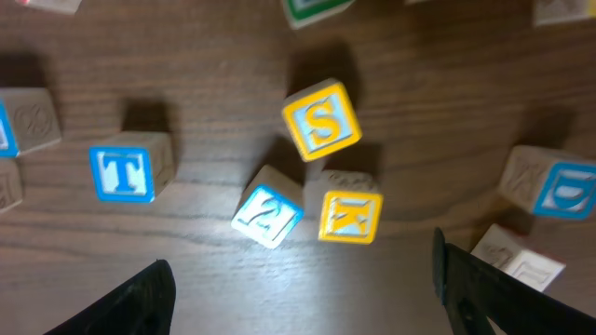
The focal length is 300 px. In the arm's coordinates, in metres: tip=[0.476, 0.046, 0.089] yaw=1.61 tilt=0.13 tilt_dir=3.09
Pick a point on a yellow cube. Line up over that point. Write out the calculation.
Yellow cube: pixel (352, 198)
Where the gripper would land: (294, 186)
Offset right in the picture ~ 0.031 m
Offset up in the picture ~ -0.002 m
Picture right, in the arm's axes = (cos(yaw), sin(yaw)) = (cos(1.61), sin(1.61)) = (-0.039, 0.999)
Picture up, in the arm's axes = (-sin(yaw), cos(yaw)) = (-0.999, -0.039)
Move = offset right * picture right + offset up * picture up = 0.031 * (-0.039, 0.999) + (-0.002) * (-0.999, -0.039) = (0.001, 0.031) m
Target = tip + move = (0.476, 0.046) + (0.001, 0.031) = (0.477, 0.077) m
Distance to move = sqrt(0.001**2 + 0.031**2) = 0.031 m
Lined up before moving (within 0.02 m)? 0.031 >= 0.02, so no
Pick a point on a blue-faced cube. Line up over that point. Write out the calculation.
Blue-faced cube: pixel (270, 213)
Where the gripper would land: (294, 186)
Offset right in the picture ~ -0.012 m
Offset up in the picture ~ -0.011 m
Picture right, in the arm's axes = (cos(yaw), sin(yaw)) = (cos(1.61), sin(1.61)) = (-0.039, 0.999)
Picture up, in the arm's axes = (-sin(yaw), cos(yaw)) = (-0.999, -0.039)
Move = offset right * picture right + offset up * picture up = -0.012 * (-0.039, 0.999) + (-0.011) * (-0.999, -0.039) = (0.011, -0.012) m
Target = tip + move = (0.476, 0.046) + (0.011, -0.012) = (0.487, 0.034) m
Distance to move = sqrt(0.011**2 + (-0.012)**2) = 0.016 m
Lined up before moving (within 0.02 m)? 0.016 < 0.02, so yes
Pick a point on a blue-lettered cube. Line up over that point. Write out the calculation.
Blue-lettered cube: pixel (30, 129)
Where the gripper would land: (294, 186)
Offset right in the picture ~ -0.137 m
Offset up in the picture ~ 0.033 m
Picture right, in the arm's axes = (cos(yaw), sin(yaw)) = (cos(1.61), sin(1.61)) = (-0.039, 0.999)
Picture up, in the arm's axes = (-sin(yaw), cos(yaw)) = (-0.999, -0.039)
Move = offset right * picture right + offset up * picture up = -0.137 * (-0.039, 0.999) + 0.033 * (-0.999, -0.039) = (-0.028, -0.138) m
Target = tip + move = (0.476, 0.046) + (-0.028, -0.138) = (0.448, -0.092) m
Distance to move = sqrt((-0.028)**2 + (-0.138)**2) = 0.141 m
Lined up before moving (within 0.02 m)? 0.141 >= 0.02, so no
